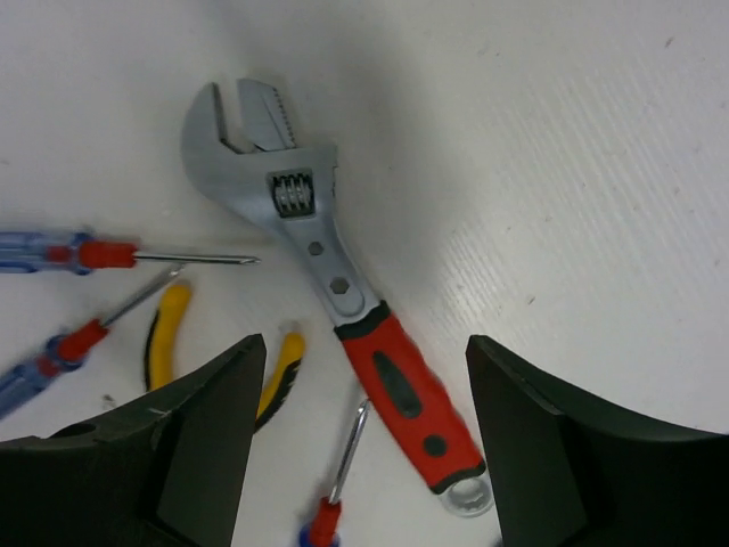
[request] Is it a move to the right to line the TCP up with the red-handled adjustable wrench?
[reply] no
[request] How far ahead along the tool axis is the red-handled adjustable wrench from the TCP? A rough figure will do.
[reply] 8 cm
